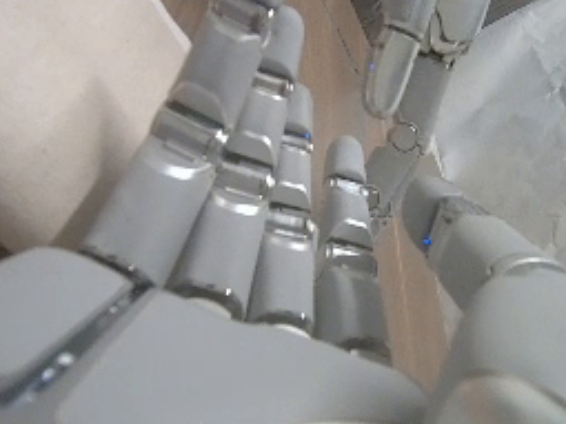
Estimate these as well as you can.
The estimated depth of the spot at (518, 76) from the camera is 82 cm.
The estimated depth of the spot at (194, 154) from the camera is 10 cm.
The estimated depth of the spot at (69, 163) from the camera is 14 cm.
